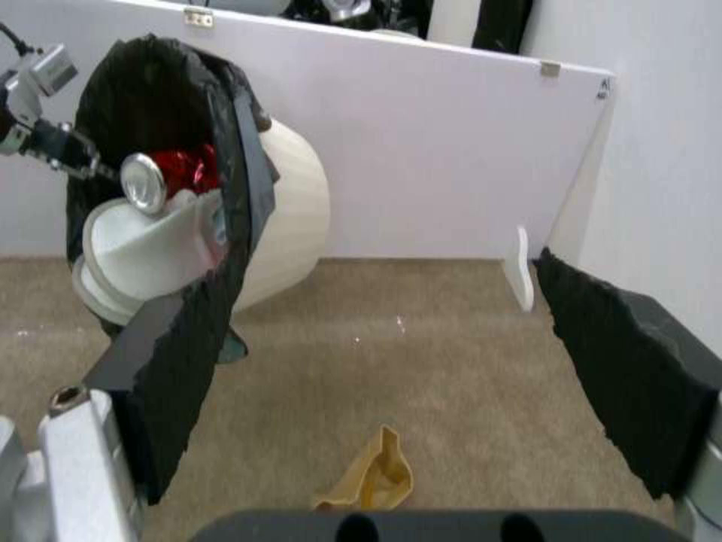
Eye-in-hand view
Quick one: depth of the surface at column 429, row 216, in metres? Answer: 0.896 metres, roughly.
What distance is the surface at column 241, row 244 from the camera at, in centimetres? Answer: It's roughly 36.4 centimetres from the lens.
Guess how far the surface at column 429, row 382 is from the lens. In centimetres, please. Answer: It's 75.9 centimetres away.
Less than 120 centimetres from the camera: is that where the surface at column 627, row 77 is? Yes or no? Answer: Yes.
